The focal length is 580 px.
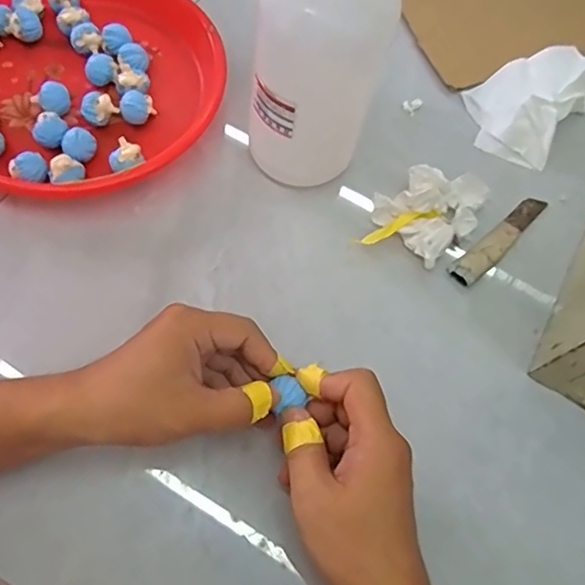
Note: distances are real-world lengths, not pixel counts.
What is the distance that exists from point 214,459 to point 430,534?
0.511ft

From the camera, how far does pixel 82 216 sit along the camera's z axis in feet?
1.491

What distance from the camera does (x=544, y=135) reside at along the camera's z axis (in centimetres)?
52.3

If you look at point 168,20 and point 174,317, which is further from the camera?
point 168,20

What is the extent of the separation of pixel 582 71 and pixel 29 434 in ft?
1.790

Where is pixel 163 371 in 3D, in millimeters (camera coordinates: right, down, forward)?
(-77, 47, 338)

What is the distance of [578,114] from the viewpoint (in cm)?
56.1

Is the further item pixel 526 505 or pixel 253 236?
pixel 253 236

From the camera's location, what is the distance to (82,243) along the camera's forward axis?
442mm

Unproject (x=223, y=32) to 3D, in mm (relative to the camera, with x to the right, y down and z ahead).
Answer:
(-72, -270, 587)

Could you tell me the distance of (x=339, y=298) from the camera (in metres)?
0.457

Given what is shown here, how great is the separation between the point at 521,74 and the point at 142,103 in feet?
1.151

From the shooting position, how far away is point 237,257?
0.462 metres

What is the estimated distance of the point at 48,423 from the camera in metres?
0.326

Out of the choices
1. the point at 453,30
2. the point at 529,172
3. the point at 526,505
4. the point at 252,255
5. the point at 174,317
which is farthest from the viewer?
the point at 453,30

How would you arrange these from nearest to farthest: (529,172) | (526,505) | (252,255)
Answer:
(526,505)
(252,255)
(529,172)

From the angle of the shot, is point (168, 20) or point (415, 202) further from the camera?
point (168, 20)

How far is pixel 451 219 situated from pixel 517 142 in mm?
112

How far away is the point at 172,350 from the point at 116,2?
1.247 ft

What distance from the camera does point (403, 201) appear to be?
47.6 cm

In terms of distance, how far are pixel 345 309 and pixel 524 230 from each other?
174 mm

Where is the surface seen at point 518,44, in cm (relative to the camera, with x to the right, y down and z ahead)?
(23.2, -25.5, 60.0)

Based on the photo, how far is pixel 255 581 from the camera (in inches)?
14.51
